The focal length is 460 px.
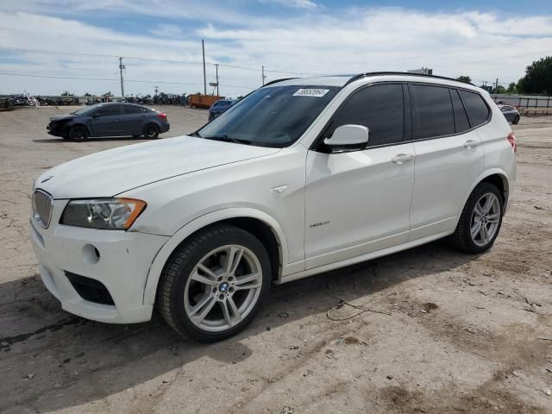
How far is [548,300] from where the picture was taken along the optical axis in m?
3.88

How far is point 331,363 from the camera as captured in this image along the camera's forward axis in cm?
296

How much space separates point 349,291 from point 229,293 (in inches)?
50.3

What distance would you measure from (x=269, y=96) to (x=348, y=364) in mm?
2448

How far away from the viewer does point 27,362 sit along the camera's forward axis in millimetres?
2955

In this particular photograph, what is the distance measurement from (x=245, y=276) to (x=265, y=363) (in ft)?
1.98

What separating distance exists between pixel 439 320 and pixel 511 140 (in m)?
2.54

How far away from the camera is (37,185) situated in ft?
11.1

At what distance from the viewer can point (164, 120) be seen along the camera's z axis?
19.4 meters

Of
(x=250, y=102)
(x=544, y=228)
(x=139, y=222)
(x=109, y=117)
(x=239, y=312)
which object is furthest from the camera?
(x=109, y=117)

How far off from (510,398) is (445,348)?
1.79 feet

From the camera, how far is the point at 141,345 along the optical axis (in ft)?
10.4

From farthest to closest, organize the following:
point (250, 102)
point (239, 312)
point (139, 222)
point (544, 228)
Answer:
point (544, 228)
point (250, 102)
point (239, 312)
point (139, 222)

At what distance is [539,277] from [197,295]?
3.25 metres

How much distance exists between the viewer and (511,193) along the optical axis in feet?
16.7

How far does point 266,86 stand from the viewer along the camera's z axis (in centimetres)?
453

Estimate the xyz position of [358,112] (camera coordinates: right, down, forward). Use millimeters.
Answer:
(668, -766, 3760)

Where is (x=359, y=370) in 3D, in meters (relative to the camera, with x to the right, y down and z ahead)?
(0.52, 1.02, 2.88)

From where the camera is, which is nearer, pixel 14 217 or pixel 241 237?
pixel 241 237

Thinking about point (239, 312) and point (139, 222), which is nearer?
point (139, 222)

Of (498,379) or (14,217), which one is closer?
(498,379)

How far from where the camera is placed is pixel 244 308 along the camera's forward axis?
3.29 meters

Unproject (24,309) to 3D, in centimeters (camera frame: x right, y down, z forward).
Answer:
(-199, 81, 366)
